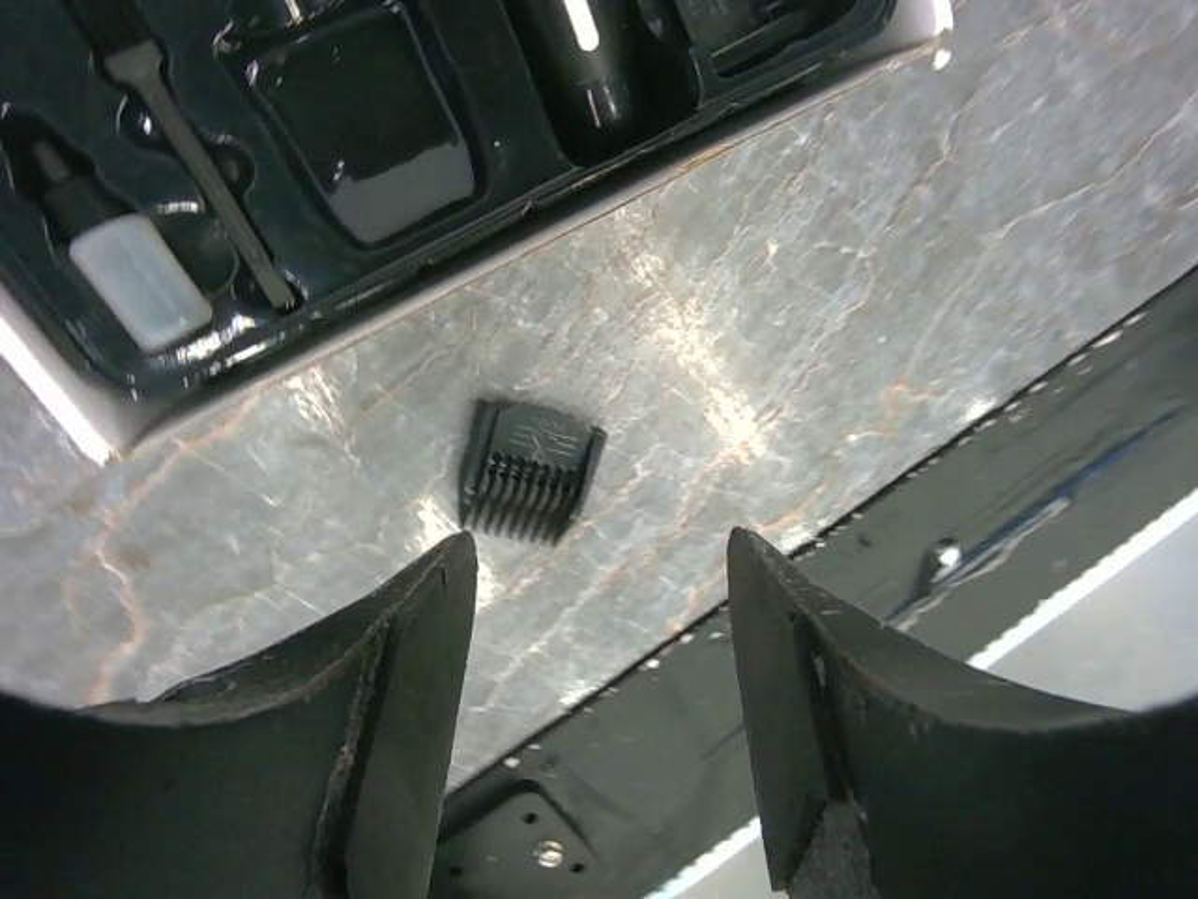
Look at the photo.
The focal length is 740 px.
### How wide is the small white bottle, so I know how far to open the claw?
Approx. 21 millimeters

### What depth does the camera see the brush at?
Approx. 183 millimeters

